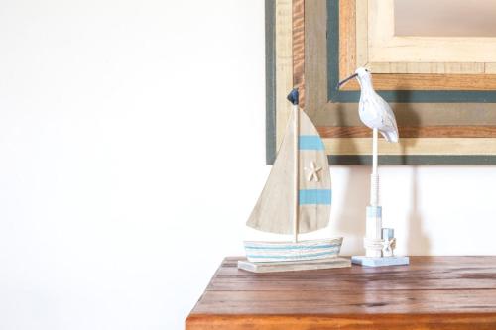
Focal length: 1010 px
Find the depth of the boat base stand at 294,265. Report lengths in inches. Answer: 63.6in
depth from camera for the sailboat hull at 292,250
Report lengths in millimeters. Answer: 1626mm
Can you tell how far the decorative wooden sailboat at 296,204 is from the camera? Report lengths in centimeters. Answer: 164.5cm
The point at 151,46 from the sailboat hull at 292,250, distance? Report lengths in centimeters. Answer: 49.3cm
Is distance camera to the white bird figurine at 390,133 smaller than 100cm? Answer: nope
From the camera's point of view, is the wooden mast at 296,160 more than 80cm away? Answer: yep
